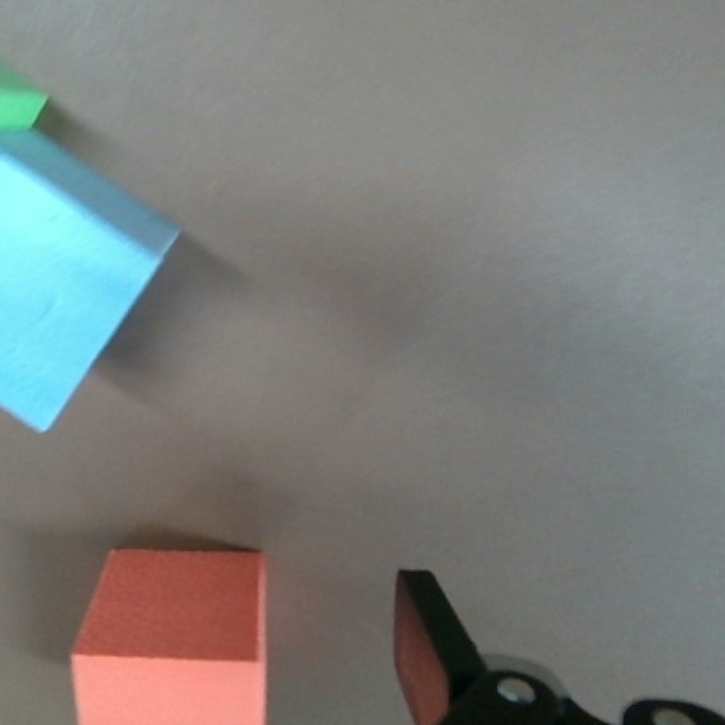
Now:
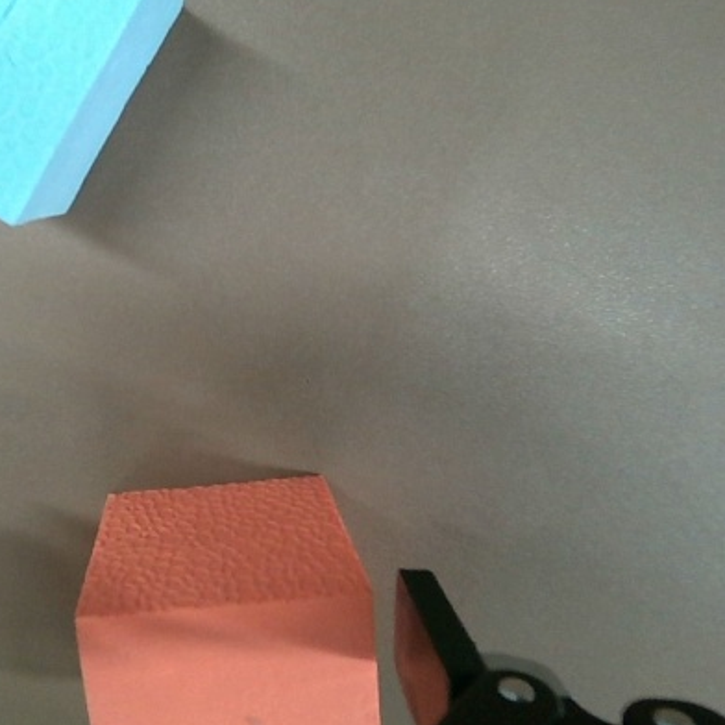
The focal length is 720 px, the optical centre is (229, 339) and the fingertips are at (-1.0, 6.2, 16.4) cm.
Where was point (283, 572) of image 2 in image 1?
[210, 637]
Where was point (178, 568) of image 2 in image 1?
[144, 624]
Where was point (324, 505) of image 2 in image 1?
[253, 582]
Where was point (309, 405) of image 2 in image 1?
[253, 508]
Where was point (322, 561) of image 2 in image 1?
[237, 631]
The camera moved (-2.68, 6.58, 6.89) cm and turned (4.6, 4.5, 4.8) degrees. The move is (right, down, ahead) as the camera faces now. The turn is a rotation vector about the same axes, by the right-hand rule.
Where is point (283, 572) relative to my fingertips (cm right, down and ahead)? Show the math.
Same point in image 1: (210, 637)
Lens distortion: small
Without the rotation = (210, 637) rotated by (-4.6, -4.5, -4.8) degrees = (180, 711)
Disparity in y = 711 - 572 = 139 px
Pixels from centre = 711 - 339 = 372 px
Depth = (focal length × move down - pixels from centre × move ahead) / disparity = (720 × 6.58 - 372 × 6.89) / 139 = (4737.6 - 2563.08) / 139 = 2174.52 / 139 = 15.6 cm
Right of the camera = (x - centre x) × depth / focal length = (283 - 229) × 15.6 / 720 = 1.2 cm
Down from the camera = (y - centre y) × depth / focal length = (572 - 339) × 15.6 / 720 = 5.0 cm
Offset = (right, down, depth) - fingertips = (1.2, 5.0, 15.6) - (-1.0, 6.2, 16.4) = (2.2, -1.2, -0.8) cm
Would closing now pinch that exact spot? maybe
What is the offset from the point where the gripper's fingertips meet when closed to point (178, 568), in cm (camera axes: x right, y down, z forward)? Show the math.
Same point in image 1: (144, 624)
Lens distortion: small
Without the rotation = (144, 624) rotated by (-4.6, -4.5, -4.8) degrees = (110, 706)
Disparity in y = 706 - 568 = 138 px
Pixels from centre = 706 - 339 = 367 px
Depth = (focal length × move down - pixels from centre × move ahead) / disparity = (720 × 6.58 - 367 × 6.89) / 138 = (4737.6 - 2528.63) / 138 = 2208.97 / 138 = 16.0 cm
Right of the camera = (x - centre x) × depth / focal length = (178 - 229) × 16.0 / 720 = -1.1 cm
Down from the camera = (y - centre y) × depth / focal length = (568 - 339) × 16.0 / 720 = 5.1 cm
Offset = (right, down, depth) - fingertips = (-1.1, 5.1, 16.0) - (-1.0, 6.2, 16.4) = (-0.1, -1.1, -0.4) cm
Would closing now pinch that exact spot? maybe
